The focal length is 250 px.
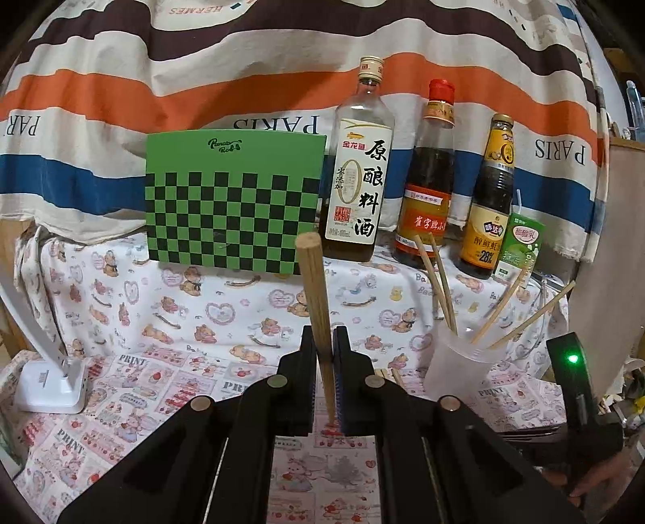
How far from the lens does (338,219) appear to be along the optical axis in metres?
0.274

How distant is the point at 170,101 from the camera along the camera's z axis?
214 millimetres

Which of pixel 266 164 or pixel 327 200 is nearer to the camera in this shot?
pixel 266 164

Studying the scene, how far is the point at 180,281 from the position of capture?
0.252 m

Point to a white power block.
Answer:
(53, 387)

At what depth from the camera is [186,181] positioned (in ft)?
0.626

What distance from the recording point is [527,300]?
30.7 cm

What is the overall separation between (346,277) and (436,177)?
16.2cm

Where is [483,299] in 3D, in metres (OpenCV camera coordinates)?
(0.228, 0.042, 0.292)

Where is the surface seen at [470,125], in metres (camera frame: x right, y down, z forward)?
(0.208, -0.199, 0.256)

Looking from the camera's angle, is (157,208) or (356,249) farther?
(356,249)

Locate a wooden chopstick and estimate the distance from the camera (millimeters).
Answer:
(315, 290), 79 millimeters

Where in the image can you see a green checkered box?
(234, 202)

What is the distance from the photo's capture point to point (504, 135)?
0.764ft

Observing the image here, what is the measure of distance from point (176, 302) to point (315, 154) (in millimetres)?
228

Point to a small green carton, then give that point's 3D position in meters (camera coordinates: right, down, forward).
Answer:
(520, 250), at (0.314, -0.029, 0.296)

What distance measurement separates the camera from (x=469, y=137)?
0.263 metres

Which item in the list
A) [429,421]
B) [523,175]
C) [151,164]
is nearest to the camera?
[429,421]

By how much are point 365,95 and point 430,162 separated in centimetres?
11.1

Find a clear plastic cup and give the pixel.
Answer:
[456, 363]

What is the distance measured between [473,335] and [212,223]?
344mm

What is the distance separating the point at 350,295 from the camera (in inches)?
10.88
